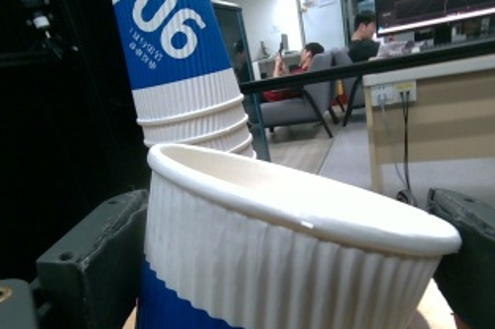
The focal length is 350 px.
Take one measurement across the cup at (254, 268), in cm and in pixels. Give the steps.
Real span ≈ 5.7 cm
Edge pixels: (144, 260), (427, 282)
Span in pixels = √((427 − 144)² + (282 − 260)²) = 284 px
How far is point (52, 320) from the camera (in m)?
0.065
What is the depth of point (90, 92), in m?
1.246
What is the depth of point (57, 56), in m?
1.158
